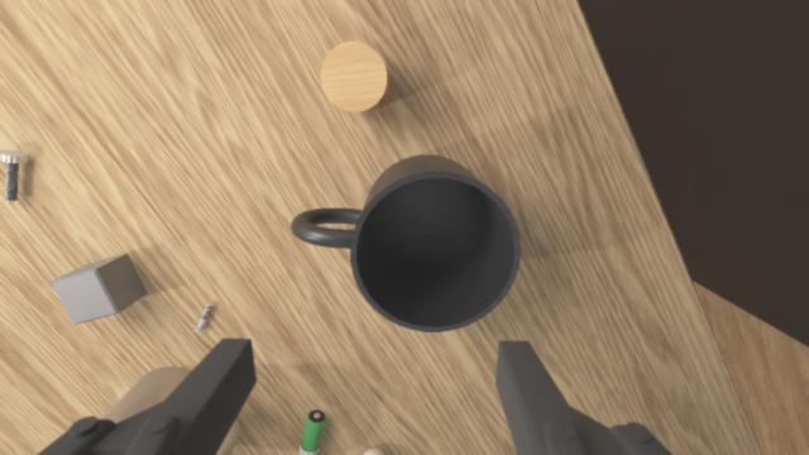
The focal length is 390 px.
(1) Do I correct left or right to get aligned with the bolt @ 13,172?
Solution: Left.
(2) Do I correct left or right to get aligned with the block @ 99,288?
Solution: Left.
(3) Do I correct left or right to get aligned with the bolt @ 204,319?
Solution: Left.
(4) Do I correct left or right to get aligned with the point at 555,66?
Solution: Right.
(5) Do I correct left or right to get aligned with the battery @ 312,432?
Solution: Left.
(6) Do I correct left or right to get aligned with the cylinder @ 355,77?
Solution: Left.
(7) How far is the battery @ 312,432 beyond where the jaws currently end, along the gripper axis in m?
Solution: ~0.136 m.
